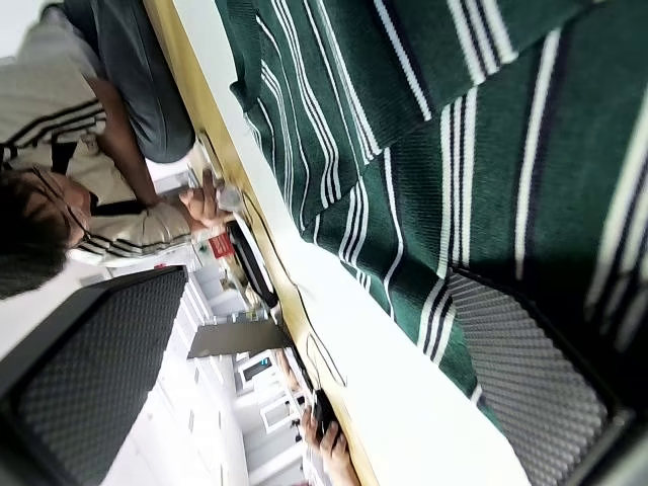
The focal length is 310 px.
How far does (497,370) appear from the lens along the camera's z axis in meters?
0.069

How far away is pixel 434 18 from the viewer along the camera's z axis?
0.068 metres

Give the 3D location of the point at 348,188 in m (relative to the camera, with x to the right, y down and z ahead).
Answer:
(0.011, -0.031, 0.133)

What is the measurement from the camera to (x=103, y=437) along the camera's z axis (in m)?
0.061

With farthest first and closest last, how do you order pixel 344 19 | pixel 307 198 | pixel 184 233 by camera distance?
1. pixel 184 233
2. pixel 307 198
3. pixel 344 19

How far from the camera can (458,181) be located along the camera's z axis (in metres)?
0.073

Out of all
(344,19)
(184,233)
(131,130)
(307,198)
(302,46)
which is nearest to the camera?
(344,19)

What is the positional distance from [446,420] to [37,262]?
0.618 m

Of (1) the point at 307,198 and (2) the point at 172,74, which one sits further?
(2) the point at 172,74

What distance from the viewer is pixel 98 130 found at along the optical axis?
0.667 meters

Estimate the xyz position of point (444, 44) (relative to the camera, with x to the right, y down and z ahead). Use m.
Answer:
(0.027, -0.049, 0.069)

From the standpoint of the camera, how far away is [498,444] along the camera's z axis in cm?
11.7

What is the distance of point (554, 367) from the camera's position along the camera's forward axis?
0.172 ft

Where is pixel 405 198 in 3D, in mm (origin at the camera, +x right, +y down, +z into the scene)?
(24, -18, 90)

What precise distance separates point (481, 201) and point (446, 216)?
0.038ft

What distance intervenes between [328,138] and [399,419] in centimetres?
19.7

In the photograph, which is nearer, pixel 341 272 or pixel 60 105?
pixel 341 272

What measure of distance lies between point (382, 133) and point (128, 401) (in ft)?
0.300

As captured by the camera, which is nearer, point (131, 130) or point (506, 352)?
point (506, 352)

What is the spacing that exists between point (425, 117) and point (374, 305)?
0.383 ft

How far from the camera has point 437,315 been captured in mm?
99

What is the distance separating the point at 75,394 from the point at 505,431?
86mm

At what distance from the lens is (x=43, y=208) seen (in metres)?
0.486
